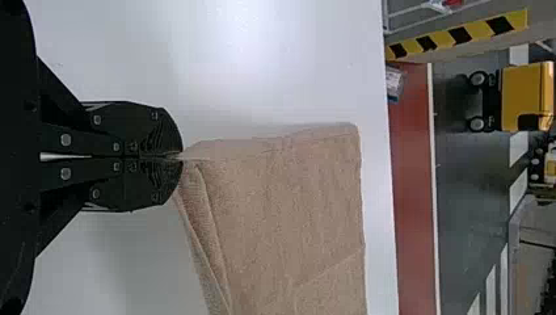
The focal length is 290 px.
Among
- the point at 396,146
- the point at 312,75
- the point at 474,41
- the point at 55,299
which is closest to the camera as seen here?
the point at 55,299

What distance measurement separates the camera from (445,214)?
3.05 metres

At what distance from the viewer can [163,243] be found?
0.896ft

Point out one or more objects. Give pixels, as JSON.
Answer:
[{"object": "towel", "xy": [302, 210]}]

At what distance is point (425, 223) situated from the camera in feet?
8.83

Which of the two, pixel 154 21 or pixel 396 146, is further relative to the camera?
pixel 396 146

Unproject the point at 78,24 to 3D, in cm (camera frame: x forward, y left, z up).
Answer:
(22.2, 15.8, 10.4)

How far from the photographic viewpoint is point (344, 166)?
40.4 centimetres

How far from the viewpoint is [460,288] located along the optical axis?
3.45 meters

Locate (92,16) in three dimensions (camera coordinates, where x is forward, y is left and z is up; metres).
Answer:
(0.229, 0.151, 0.114)

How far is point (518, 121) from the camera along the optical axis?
3.05m

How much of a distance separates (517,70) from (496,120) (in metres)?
0.57

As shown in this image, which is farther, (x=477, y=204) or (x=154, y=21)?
(x=477, y=204)

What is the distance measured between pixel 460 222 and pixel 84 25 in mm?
4072

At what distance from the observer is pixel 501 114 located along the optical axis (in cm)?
320.1

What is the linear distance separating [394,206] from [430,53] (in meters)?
1.18

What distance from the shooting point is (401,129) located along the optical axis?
2.31 meters

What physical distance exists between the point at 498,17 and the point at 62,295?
204.9 cm
